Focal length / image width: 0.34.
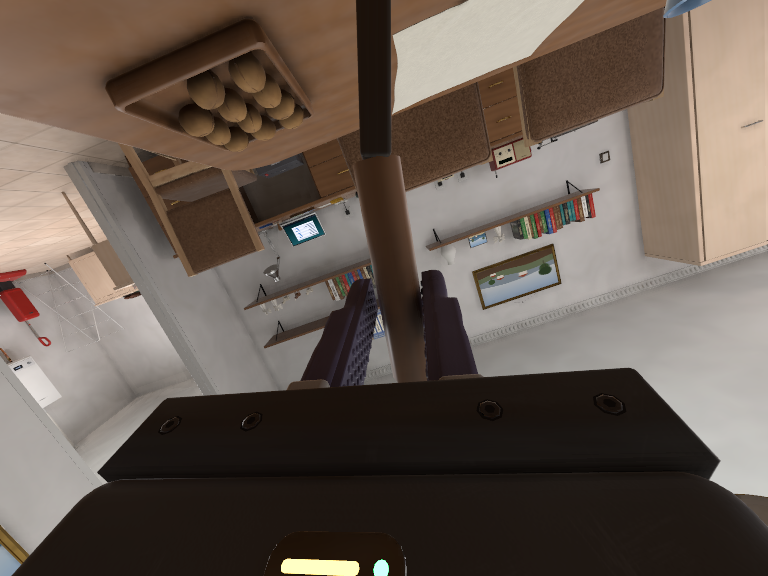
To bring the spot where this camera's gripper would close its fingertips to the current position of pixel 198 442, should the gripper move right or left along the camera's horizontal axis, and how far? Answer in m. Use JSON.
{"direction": "left", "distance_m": 0.047}

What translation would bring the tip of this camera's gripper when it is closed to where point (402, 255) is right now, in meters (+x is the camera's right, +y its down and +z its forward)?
(0.000, -0.015, -0.031)

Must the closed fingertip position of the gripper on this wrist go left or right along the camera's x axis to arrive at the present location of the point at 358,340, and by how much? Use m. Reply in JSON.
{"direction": "left", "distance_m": 0.018}

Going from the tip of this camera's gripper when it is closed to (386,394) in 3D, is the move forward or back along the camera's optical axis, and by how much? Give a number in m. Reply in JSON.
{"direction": "back", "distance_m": 0.089}

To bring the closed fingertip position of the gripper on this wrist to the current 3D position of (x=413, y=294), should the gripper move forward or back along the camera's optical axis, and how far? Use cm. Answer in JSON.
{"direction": "back", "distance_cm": 2.6}

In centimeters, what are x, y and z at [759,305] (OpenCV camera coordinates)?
(280.2, 13.1, 214.6)

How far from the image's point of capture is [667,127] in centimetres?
217.5

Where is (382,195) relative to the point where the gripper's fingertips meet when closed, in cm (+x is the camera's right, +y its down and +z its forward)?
(-0.8, -3.8, -3.9)

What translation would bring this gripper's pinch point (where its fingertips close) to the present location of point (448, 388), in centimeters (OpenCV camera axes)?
(0.6, 2.0, -9.1)

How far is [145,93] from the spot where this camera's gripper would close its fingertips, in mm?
294

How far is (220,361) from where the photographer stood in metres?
2.441

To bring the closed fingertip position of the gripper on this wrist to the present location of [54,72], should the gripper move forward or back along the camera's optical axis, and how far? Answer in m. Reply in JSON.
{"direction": "forward", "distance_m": 0.072}

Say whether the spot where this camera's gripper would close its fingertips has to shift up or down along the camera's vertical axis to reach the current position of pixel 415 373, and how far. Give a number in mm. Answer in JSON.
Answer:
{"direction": "down", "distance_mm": 38}

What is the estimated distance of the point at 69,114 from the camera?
275 millimetres

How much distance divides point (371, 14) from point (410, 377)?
0.141m

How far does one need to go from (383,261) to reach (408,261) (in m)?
0.011

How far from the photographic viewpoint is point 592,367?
215.3cm

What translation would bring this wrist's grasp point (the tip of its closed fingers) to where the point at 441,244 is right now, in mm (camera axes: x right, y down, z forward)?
(497, -383, 2372)

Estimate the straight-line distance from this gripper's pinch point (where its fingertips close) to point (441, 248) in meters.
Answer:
2.553
